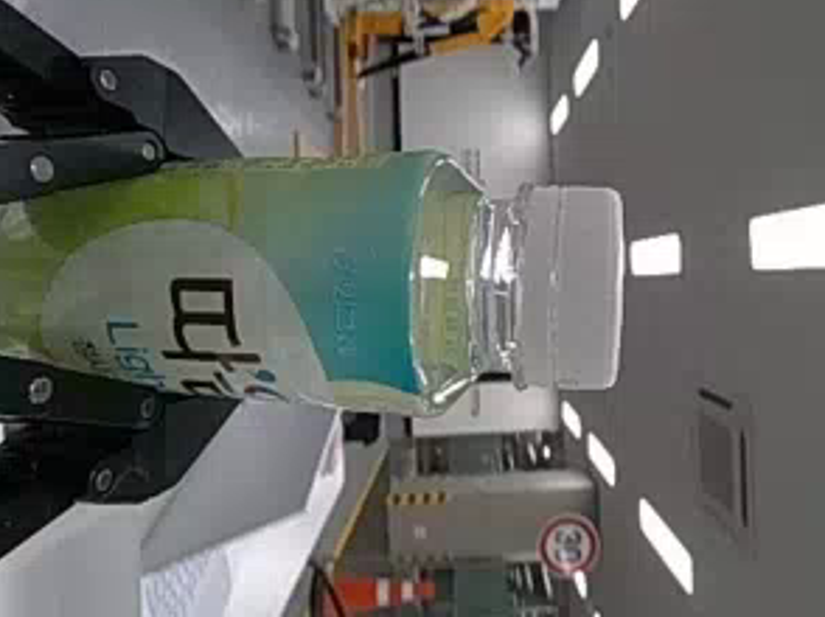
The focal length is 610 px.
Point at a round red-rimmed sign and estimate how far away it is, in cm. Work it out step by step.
Pixel: (571, 542)
Edge pixels: (540, 546), (599, 546)
Size in the image = 599 - 540 = 59 px
True size: about 44.3 cm
Depth = focal length * true size / size in the image = 610 * 44.3 / 59 = 458.0 cm
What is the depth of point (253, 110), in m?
3.44
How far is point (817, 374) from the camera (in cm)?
284.0
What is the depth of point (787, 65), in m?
3.10
